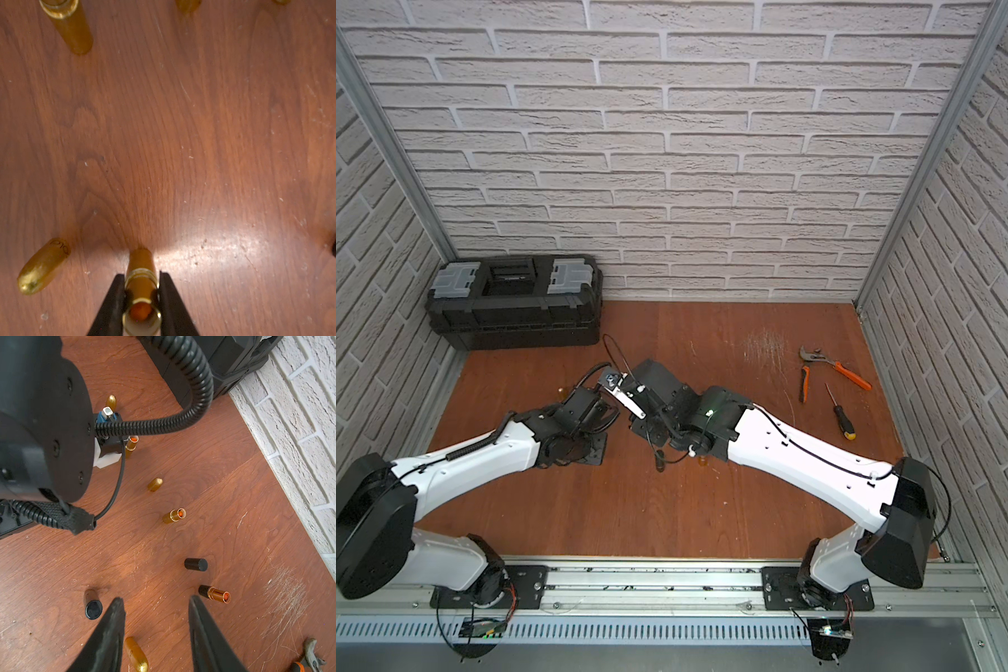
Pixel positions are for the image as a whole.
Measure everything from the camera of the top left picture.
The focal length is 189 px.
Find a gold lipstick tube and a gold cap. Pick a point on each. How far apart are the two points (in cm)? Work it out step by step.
Gold lipstick tube: at (140, 294), depth ≈ 7.7 cm
Gold cap: at (43, 266), depth ≈ 10.9 cm
Gap across the image ≈ 5.7 cm
Depth gap = 10.9 - 7.7 = 3.2 cm
Straight-line distance = sqrt(gap across the image^2 + depth gap^2) = sqrt(5.7^2 + 3.2^2) = 6.5 cm
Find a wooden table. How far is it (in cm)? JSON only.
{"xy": [198, 131], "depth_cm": 13.3}
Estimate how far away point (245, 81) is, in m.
0.13
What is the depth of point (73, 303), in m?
0.14
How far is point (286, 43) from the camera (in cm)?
13.1
